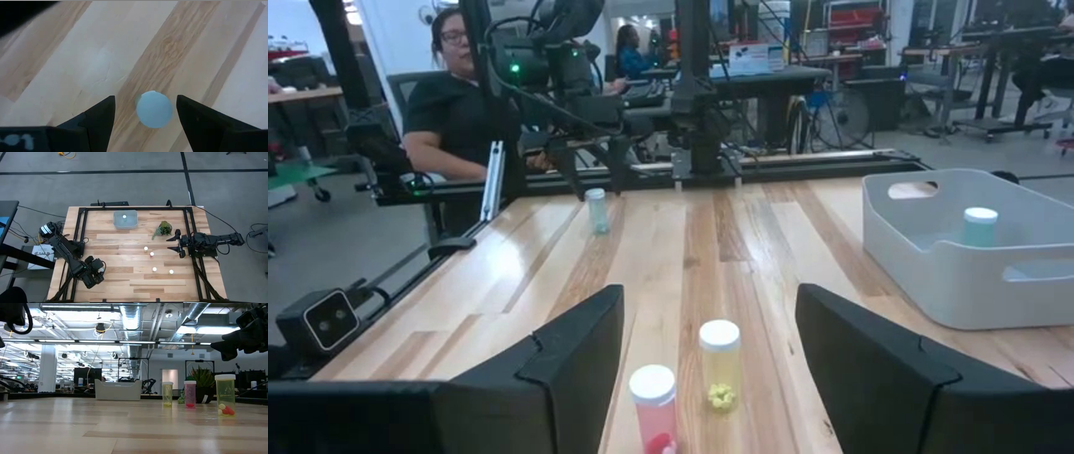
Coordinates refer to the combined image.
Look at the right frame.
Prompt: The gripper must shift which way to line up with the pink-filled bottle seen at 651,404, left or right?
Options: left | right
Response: left

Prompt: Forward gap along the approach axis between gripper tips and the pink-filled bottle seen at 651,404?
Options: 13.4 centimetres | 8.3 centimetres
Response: 8.3 centimetres

